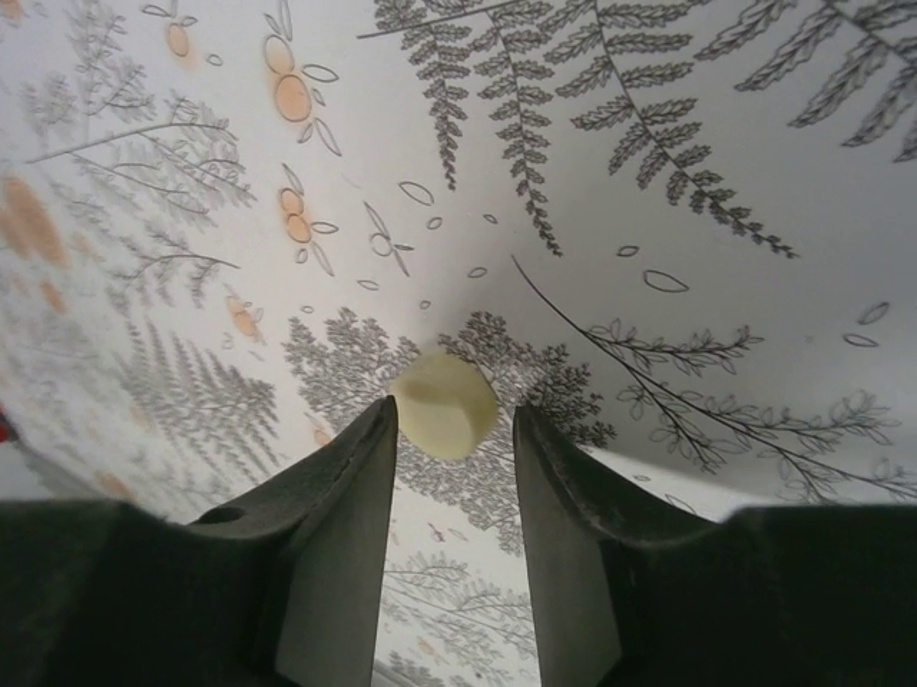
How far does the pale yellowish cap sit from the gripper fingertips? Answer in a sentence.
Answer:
I estimate 0.6 centimeters.
